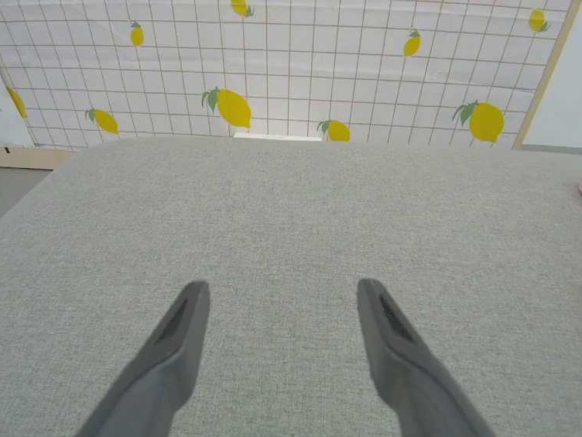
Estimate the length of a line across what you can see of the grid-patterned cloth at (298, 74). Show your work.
Real size ≈ 123.6 cm
Edges: (2, 74), (542, 74)
Size in pixels = 542 − 2 = 540 px
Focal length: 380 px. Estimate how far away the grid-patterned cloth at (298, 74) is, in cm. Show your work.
Depth = focal length × real size / size in pixels = 380 × 123.6 / 540 = 87.0 cm
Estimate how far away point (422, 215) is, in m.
0.30
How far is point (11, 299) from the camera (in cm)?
25.9
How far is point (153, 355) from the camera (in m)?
0.08
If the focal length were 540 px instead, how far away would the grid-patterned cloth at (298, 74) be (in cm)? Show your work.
Depth = focal length × real size / size in pixels = 540 × 123.6 / 540 = 123.6 cm
